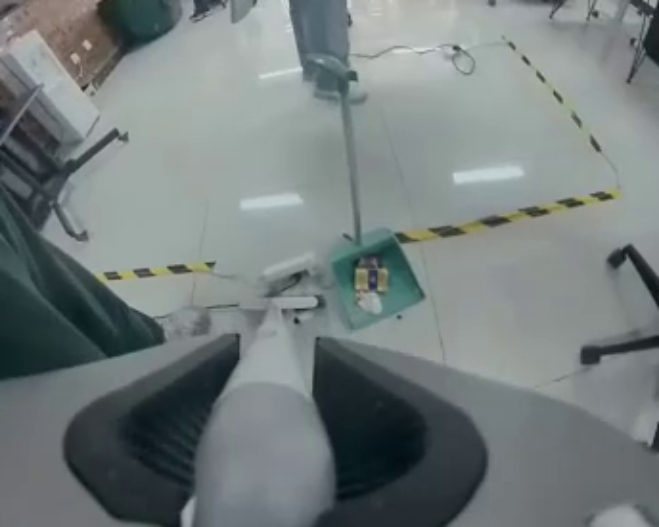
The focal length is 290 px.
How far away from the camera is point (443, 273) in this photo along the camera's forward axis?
3.122 feet

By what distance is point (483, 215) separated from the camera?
1.011 meters

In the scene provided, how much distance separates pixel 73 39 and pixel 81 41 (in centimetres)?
10.6

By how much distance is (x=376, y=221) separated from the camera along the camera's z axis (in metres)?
1.048

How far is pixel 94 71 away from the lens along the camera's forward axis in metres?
1.916

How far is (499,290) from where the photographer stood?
0.907 meters

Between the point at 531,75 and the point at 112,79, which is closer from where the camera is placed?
the point at 531,75

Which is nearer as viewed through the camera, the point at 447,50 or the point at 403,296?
the point at 403,296

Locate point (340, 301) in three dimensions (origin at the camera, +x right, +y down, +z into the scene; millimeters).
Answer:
(35, 123, 953)

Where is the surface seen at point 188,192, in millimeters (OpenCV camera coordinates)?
(-653, -316, 1212)

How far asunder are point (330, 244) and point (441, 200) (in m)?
0.446

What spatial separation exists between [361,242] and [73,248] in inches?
56.71

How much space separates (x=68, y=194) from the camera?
134.2 cm

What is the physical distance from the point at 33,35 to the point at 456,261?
2782 mm

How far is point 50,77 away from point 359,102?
2106 mm

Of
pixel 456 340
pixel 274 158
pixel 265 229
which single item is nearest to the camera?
pixel 456 340

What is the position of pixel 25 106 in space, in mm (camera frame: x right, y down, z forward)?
(-1471, -698, 797)

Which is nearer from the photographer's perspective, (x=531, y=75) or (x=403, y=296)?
(x=403, y=296)

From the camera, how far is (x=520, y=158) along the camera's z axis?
108.7 centimetres

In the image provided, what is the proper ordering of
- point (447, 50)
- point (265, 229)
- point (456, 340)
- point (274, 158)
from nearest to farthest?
1. point (456, 340)
2. point (265, 229)
3. point (274, 158)
4. point (447, 50)

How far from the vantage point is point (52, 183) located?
51.87 inches

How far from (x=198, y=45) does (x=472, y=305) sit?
2.812 meters

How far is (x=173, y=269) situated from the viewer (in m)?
1.060
